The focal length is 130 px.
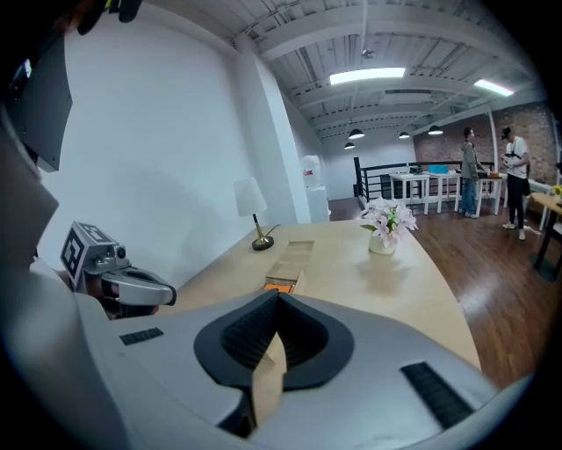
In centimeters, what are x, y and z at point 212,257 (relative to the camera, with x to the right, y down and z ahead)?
(-38.2, 19.5, 70.8)

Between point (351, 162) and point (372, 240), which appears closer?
point (372, 240)

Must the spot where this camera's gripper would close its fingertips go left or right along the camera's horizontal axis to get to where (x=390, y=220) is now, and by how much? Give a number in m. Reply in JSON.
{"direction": "right", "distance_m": 0.368}

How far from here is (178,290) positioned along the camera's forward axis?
500 mm

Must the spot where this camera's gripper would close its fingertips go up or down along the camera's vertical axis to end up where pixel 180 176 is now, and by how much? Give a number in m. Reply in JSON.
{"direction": "up", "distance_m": 0.291}

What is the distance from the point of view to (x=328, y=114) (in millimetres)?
3296

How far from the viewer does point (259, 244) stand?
2.368ft

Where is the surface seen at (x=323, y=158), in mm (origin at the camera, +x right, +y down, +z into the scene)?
(1779, -2587, 4844)

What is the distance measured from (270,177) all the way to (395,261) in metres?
1.105

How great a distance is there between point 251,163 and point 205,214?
633 millimetres

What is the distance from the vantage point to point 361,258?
441mm

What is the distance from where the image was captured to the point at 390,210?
372 millimetres

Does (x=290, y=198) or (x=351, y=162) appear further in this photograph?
(x=351, y=162)

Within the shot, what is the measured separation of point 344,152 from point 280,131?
14.927ft

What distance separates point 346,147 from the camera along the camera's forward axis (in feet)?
13.957

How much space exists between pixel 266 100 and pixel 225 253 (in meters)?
1.281

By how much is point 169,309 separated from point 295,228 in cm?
80.0

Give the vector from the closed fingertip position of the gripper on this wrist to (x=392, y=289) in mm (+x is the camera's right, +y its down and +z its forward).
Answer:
(323, 133, 175)

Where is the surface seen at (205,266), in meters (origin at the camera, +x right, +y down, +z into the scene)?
(-0.404, 0.240, 0.661)

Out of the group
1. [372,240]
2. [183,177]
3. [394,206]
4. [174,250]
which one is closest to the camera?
[394,206]

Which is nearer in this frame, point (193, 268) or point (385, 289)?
point (385, 289)

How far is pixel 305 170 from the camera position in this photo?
5.535 ft

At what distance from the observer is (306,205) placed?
1562 millimetres

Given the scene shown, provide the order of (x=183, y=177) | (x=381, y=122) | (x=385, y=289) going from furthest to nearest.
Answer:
(x=381, y=122)
(x=183, y=177)
(x=385, y=289)

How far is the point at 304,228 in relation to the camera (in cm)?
82.4

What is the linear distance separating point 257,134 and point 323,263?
1.177 m

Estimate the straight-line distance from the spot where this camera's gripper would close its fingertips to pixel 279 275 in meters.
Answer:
0.291
